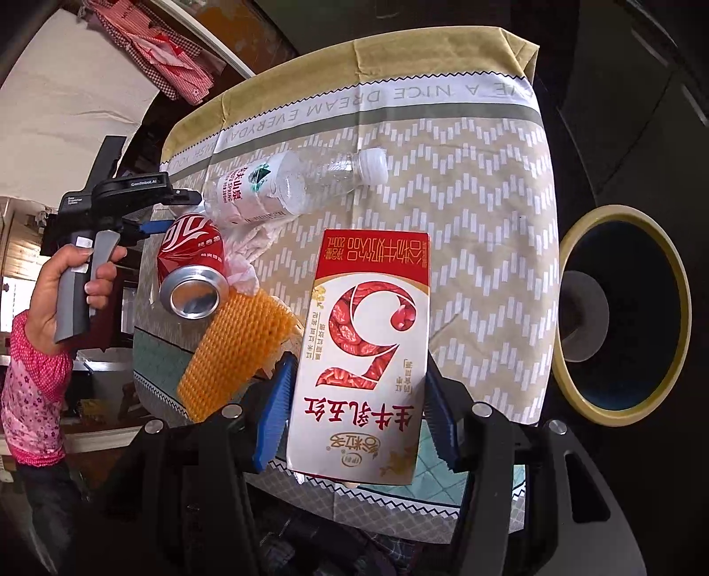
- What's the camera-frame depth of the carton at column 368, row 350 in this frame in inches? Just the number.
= 4.2
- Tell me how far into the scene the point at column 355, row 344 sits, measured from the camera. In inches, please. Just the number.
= 4.3
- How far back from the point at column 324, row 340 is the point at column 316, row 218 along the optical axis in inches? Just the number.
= 5.9
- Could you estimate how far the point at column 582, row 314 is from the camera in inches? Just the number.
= 11.8
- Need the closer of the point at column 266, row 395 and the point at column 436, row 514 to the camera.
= point at column 266, row 395
